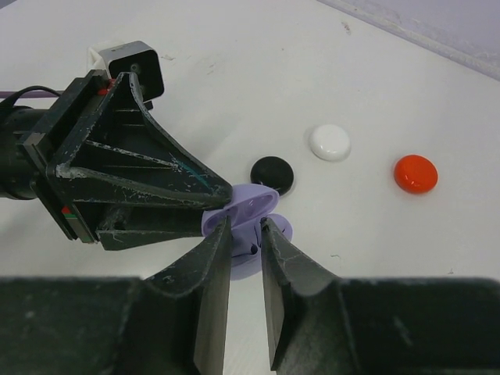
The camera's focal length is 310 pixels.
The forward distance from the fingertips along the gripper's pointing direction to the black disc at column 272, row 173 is 0.146 m.
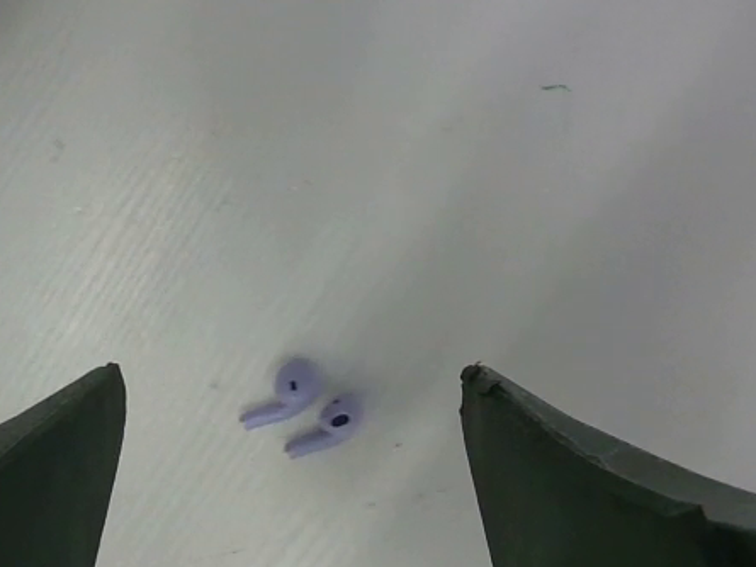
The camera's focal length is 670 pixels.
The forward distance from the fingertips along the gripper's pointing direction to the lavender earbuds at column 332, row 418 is 0.033 m.
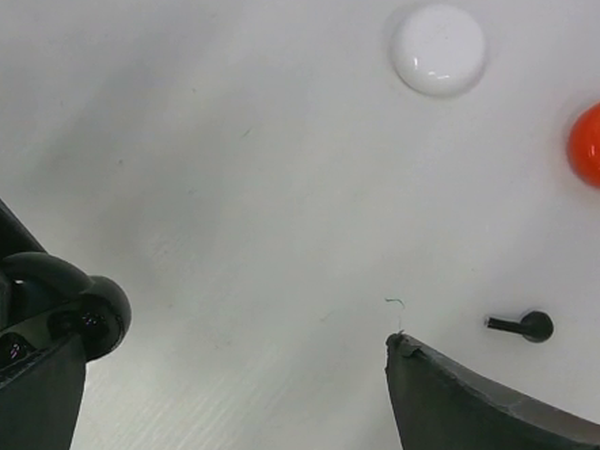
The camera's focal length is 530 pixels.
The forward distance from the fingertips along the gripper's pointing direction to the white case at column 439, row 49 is 0.194 m.
